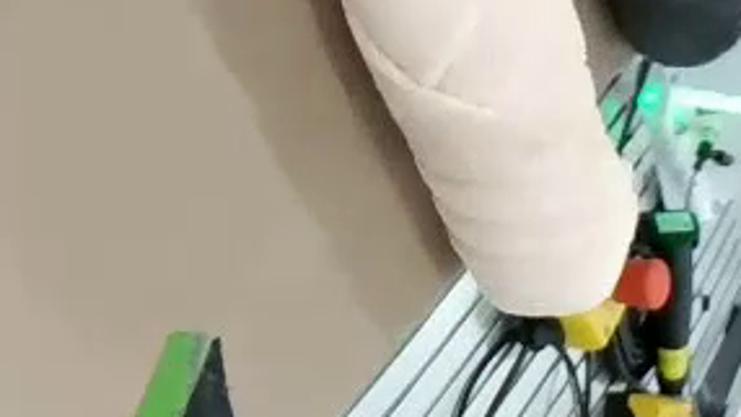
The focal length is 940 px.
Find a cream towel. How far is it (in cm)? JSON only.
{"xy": [465, 63], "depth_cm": 31.4}
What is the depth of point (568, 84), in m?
0.341
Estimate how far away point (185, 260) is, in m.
0.283
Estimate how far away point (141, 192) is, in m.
0.269
